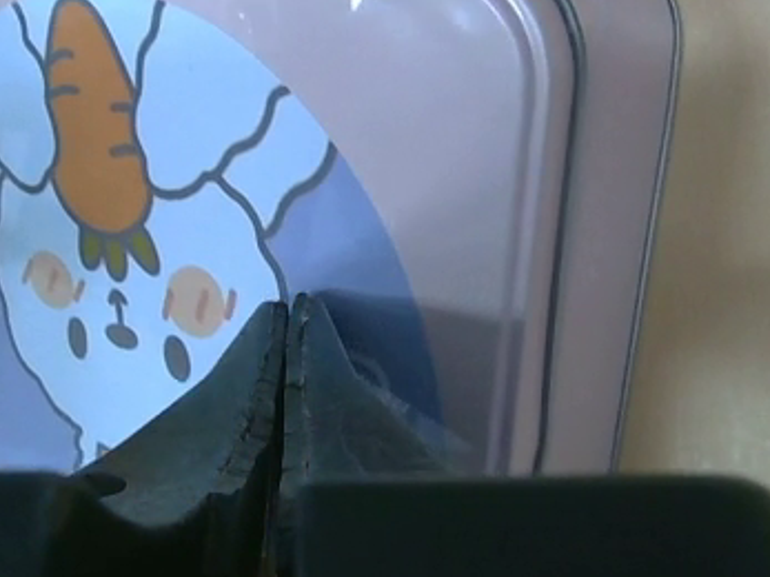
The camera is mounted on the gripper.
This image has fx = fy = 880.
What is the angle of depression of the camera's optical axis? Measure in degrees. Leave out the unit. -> 56
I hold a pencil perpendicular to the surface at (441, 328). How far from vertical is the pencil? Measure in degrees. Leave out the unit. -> 4
